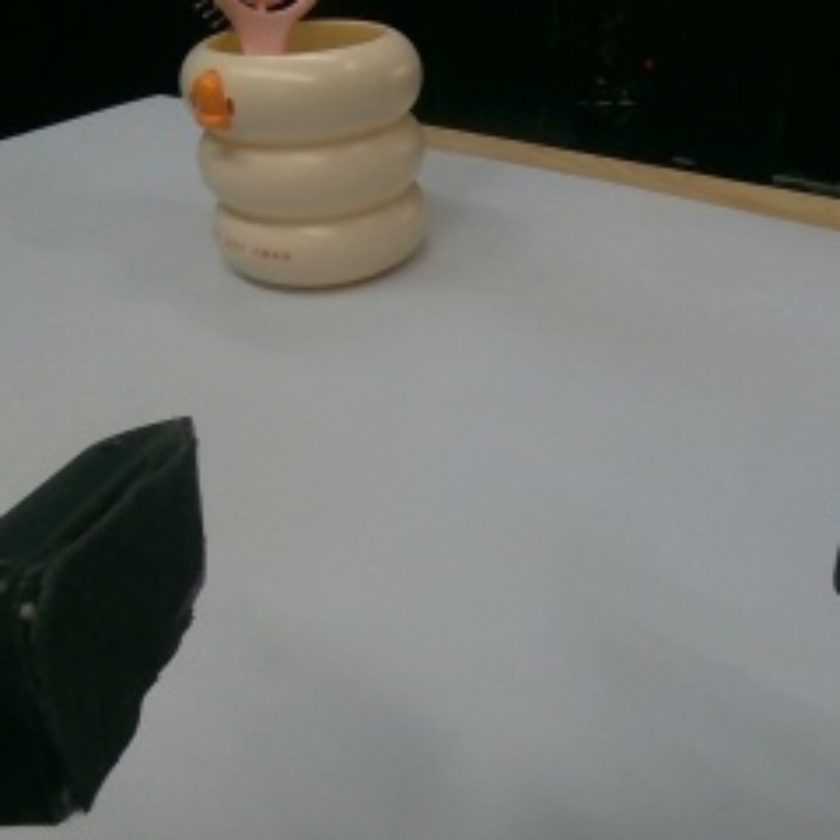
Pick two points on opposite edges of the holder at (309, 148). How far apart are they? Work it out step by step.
Physical size ≈ 9.8 cm
Edges: (196, 150), (423, 144)
Apparent size = √((423 − 196)² + (150 − 144)²) = 227 px
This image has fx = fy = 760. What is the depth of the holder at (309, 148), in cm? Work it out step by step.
Depth = focal length × physical size ÷ apparent size = 760 × 9.8 ÷ 227 = 32.8 cm
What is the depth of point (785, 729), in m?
0.17
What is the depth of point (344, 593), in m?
0.20
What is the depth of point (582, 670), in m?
0.18
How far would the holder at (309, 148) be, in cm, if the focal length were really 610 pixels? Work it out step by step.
Depth = focal length × physical size ÷ apparent size = 610 × 9.8 ÷ 227 = 26.3 cm
